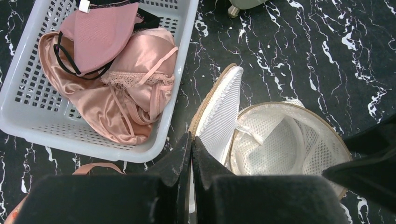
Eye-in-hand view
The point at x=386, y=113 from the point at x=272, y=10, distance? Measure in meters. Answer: About 0.315 m.
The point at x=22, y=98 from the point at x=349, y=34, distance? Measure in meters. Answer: About 0.644 m.
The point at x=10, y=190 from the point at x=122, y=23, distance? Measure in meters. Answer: About 0.381 m.
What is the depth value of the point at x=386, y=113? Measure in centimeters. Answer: It's about 40.1 cm away.
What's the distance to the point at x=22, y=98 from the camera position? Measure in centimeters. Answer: 32.6 cm or so.
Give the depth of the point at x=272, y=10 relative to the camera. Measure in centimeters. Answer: 44.3 cm.
